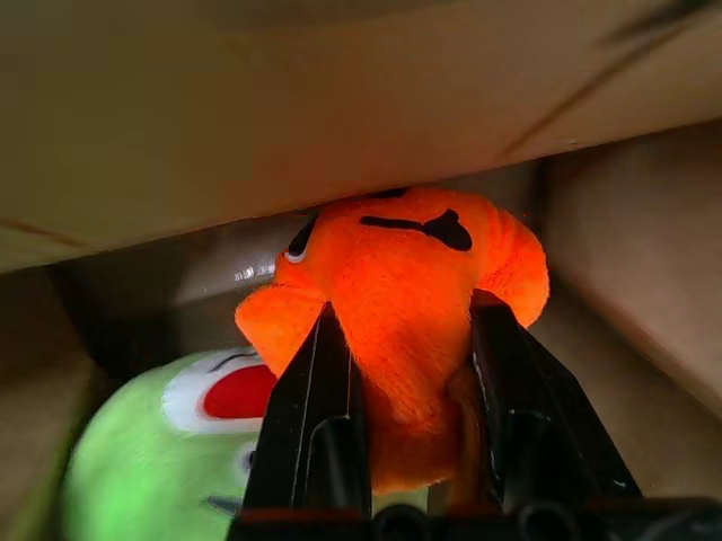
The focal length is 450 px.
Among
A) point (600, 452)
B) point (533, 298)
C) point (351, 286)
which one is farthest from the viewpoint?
point (533, 298)

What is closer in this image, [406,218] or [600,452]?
[600,452]

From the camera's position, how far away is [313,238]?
0.342ft

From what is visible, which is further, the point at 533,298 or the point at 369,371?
the point at 533,298

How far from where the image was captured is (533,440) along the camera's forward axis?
66 mm

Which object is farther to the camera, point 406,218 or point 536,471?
point 406,218

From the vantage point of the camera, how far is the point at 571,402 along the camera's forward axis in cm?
6.9

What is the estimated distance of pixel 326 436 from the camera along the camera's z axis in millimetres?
67

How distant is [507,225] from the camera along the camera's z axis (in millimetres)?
120

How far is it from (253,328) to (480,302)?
5.2cm

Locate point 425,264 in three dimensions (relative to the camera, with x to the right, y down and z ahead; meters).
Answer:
(0.014, -0.001, 0.084)

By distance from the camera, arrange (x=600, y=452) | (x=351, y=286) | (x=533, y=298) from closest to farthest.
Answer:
(x=600, y=452)
(x=351, y=286)
(x=533, y=298)

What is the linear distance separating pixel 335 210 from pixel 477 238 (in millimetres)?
33

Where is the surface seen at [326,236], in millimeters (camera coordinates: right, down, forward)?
(-6, -7, 100)

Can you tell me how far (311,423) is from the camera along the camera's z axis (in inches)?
2.61

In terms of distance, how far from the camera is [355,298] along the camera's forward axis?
0.08m

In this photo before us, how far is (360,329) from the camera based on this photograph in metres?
0.08

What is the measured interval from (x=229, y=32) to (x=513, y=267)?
92 mm

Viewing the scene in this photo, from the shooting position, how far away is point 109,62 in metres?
0.06

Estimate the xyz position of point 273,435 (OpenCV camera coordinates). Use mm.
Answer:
(-12, 25, 66)

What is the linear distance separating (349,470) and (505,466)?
24mm

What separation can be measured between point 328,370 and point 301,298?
0.094 ft

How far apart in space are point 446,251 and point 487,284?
0.03 m
